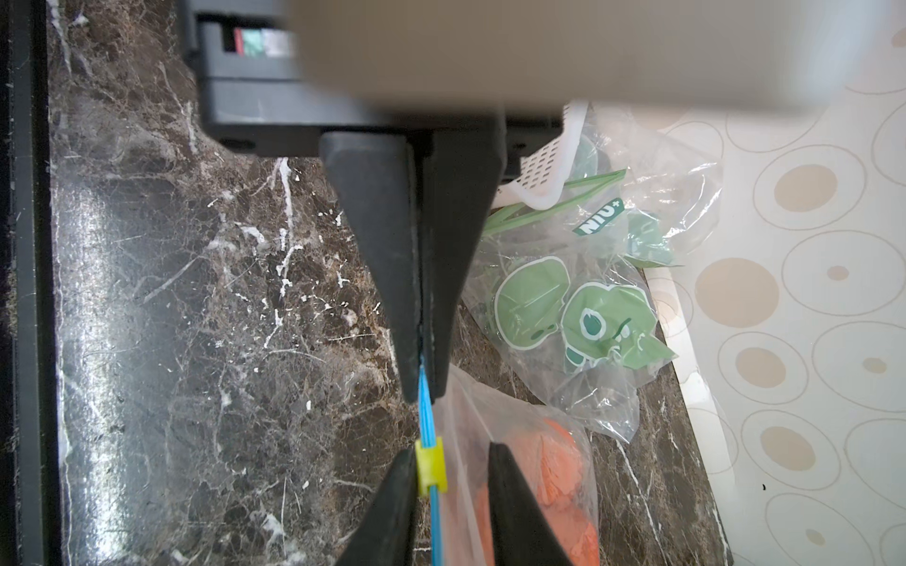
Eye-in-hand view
Q1. Does the distance from the fingertips to the white basket @ x=545, y=179, in a straight line, come to at most 14cm?
A1. no

Q2. To be centred horizontally in the shot, must the green label move to the right or to the left?
A2. left

Q3. Is the gripper's fingertip position short of the green label after moving 40cm forward?
A3. no

